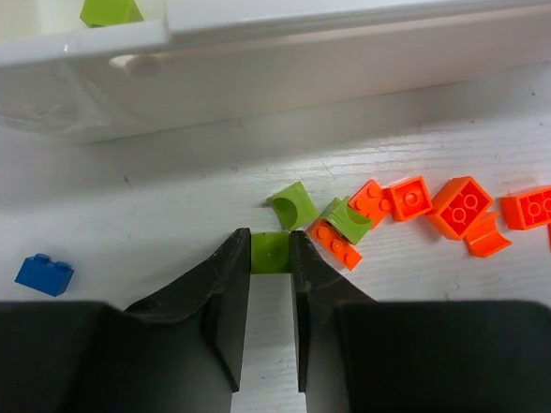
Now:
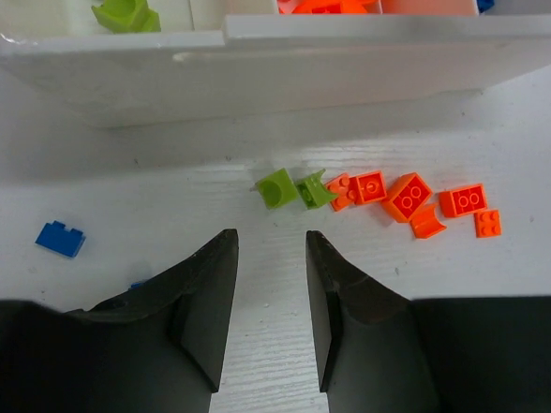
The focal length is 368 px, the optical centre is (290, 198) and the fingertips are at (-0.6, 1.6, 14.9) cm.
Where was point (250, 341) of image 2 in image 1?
[268, 384]
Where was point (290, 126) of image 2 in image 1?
[309, 126]
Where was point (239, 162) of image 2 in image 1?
[247, 173]
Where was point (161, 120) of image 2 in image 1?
[150, 130]
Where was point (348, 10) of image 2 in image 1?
out of view
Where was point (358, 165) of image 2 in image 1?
[396, 168]
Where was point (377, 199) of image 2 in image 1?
[420, 212]
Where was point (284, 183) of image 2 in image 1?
[300, 200]
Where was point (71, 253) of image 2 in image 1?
[55, 292]
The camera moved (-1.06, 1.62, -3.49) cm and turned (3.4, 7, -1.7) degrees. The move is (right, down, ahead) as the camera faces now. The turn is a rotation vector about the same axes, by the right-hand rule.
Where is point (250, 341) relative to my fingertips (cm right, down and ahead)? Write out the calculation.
Same point in image 1: (268, 384)
Lens distortion: small
Corrected for the turn = (268, 384) rotated by (-3.4, -7, 1.7) degrees = (215, 414)
Shift in y = 414 - 341 = 73 px
Pixels from centre = 414 - 198 = 216 px
Depth = (focal length * move down - pixels from centre * move ahead) / shift = (368 * 1.62 - 216 * (-3.49)) / 73 = (596.16 - (-753.84)) / 73 = 1350 / 73 = 18.5 cm
Right of the camera = (x - centre x) * depth / focal length = (250 - 290) * 18.5 / 368 = -2.0 cm
Down from the camera = (y - centre y) * depth / focal length = (341 - 198) * 18.5 / 368 = 7.2 cm
Offset = (right, down, depth) - fingertips = (-2.0, 7.2, 18.5) - (-0.6, 1.6, 14.9) = (-1.4, 5.6, 3.6) cm
Between the fingers? no
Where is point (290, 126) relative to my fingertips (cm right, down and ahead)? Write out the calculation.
Same point in image 1: (309, 126)
Lens distortion: small
Corrected for the turn = (309, 126) rotated by (-3.4, -7, 1.7) degrees = (266, 148)
Shift in x = 266 - 290 = -24 px
Pixels from centre = 266 - 290 = -24 px
Depth = (focal length * move right - pixels from centre * move ahead) / shift = (368 * (-1.06) - (-24) * (-3.49)) / (-24) = (-390.08 - 83.76) / (-24) = -473.84 / (-24) = 19.7 cm
Right of the camera = (x - centre x) * depth / focal length = (290 - 290) * 19.7 / 368 = 0.0 cm
Down from the camera = (y - centre y) * depth / focal length = (126 - 198) * 19.7 / 368 = -3.9 cm
Offset = (right, down, depth) - fingertips = (0.0, -3.9, 19.7) - (-0.6, 1.6, 14.9) = (0.6, -5.5, 4.8) cm
Between the fingers? no
